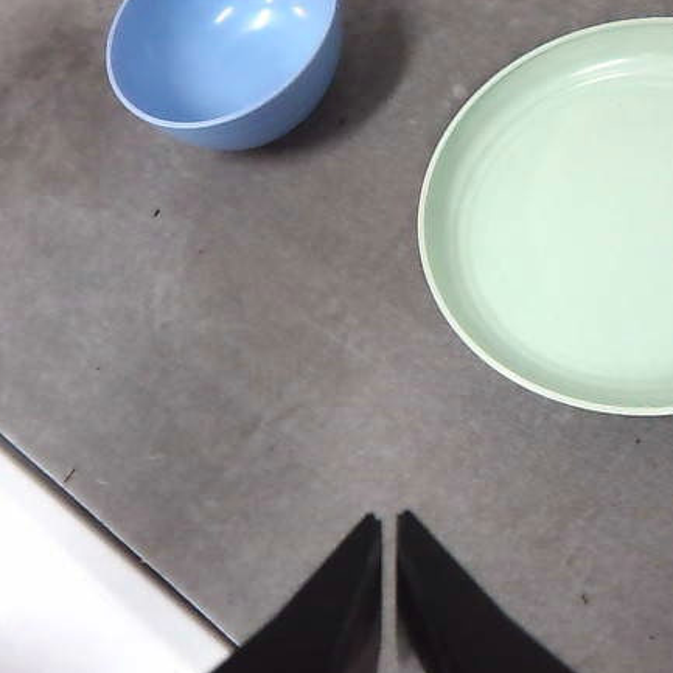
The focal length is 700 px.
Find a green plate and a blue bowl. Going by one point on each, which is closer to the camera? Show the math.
Green plate: at (644, 213), depth ≈ 33.9 cm
Blue bowl: at (226, 73), depth ≈ 42.8 cm
Comparison: 33.9 < 42.8
Closer: green plate
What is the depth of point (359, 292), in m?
0.365
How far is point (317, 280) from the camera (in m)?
0.373
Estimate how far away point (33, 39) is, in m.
0.490
